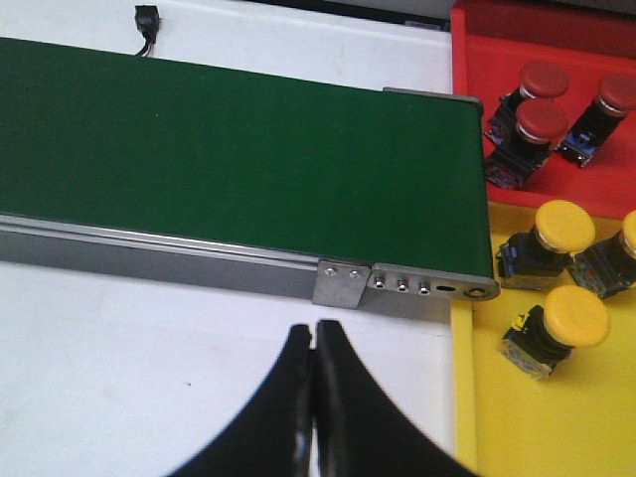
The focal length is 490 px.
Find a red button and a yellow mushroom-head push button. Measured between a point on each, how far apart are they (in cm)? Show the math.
Red button: at (544, 79), depth ≈ 38.2 cm
Yellow mushroom-head push button: at (533, 257), depth ≈ 33.9 cm
Gap across the image ≈ 13.8 cm
Depth gap = 38.2 − 33.9 = 4.3 cm
Total distance = √(gap across the image² + depth gap²) = √(13.8² + 4.3²) = 14.5 cm
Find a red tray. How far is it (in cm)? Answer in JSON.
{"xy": [500, 35], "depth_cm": 52.0}
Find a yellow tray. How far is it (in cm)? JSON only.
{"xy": [568, 422], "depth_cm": 32.6}
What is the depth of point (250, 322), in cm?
34.7
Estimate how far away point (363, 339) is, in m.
0.347
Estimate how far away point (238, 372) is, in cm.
32.9
